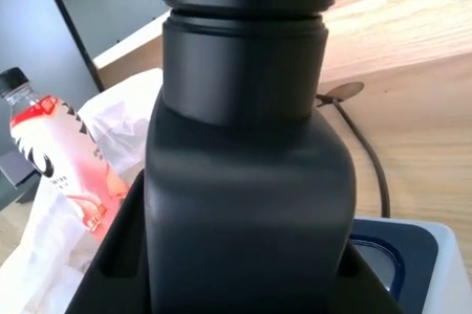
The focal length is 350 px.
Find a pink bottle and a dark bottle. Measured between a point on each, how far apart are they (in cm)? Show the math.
Pink bottle: at (52, 139), depth: about 31.5 cm
Dark bottle: at (251, 172), depth: about 5.8 cm
Offset across the image: about 14.4 cm
Depth offset = 31.5 - 5.8 = 25.7 cm
Total distance = sqrt(offset across the image^2 + depth offset^2) = sqrt(14.4^2 + 25.7^2) = 29.5 cm
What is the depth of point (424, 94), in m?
0.328
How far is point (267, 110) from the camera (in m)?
0.061
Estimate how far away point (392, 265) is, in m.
0.130
